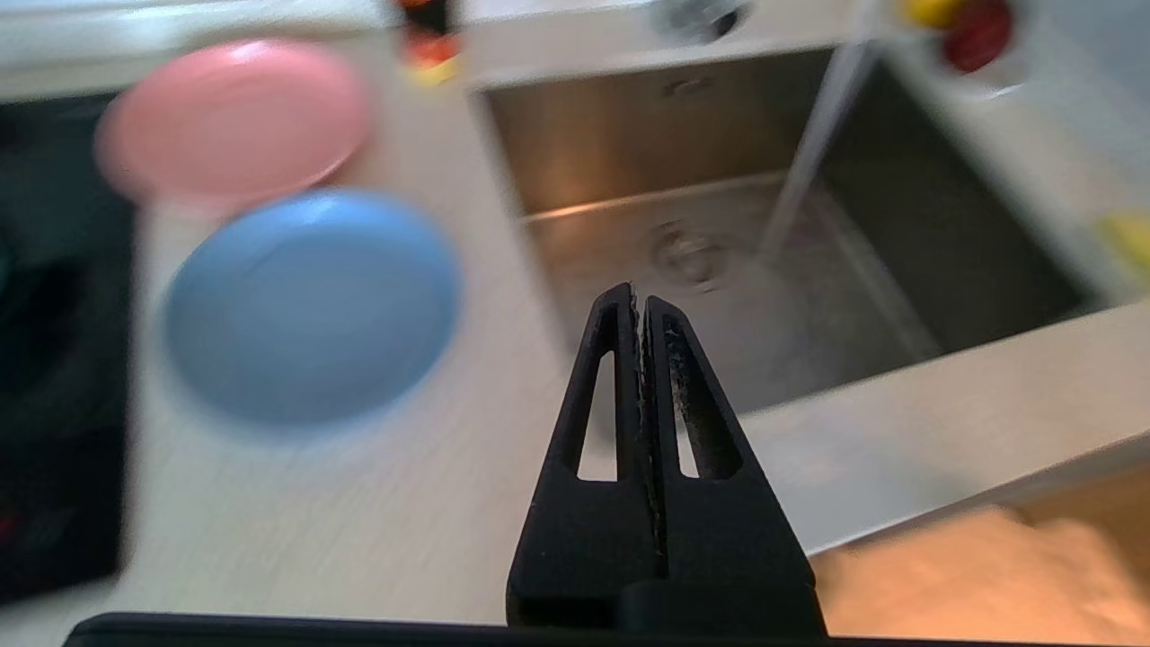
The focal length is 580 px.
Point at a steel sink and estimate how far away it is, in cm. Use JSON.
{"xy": [943, 226], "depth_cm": 65.4}
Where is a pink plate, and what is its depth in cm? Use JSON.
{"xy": [236, 116], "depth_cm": 51.8}
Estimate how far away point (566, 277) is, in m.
0.717
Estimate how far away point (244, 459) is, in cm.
37.2
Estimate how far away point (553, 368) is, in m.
0.425
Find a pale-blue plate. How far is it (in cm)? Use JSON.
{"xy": [310, 301], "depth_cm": 43.8}
